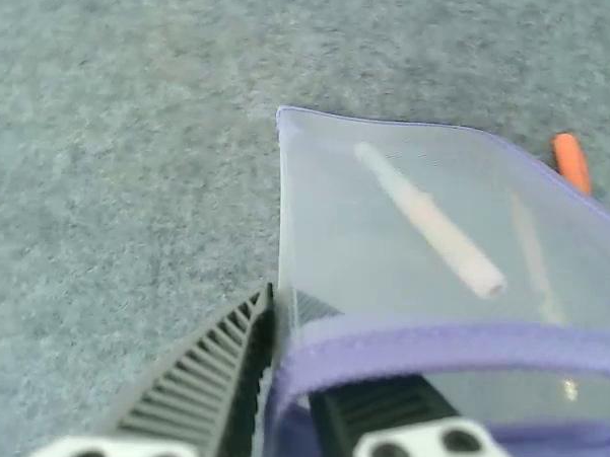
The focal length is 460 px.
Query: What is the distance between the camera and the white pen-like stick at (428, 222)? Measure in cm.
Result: 25.4
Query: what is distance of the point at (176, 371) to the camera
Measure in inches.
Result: 3.6
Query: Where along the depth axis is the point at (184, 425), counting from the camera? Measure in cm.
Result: 7.9
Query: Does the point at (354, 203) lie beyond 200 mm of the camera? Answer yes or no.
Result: yes
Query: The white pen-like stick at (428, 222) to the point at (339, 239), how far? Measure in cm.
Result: 5.1
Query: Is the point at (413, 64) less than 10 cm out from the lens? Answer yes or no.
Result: no
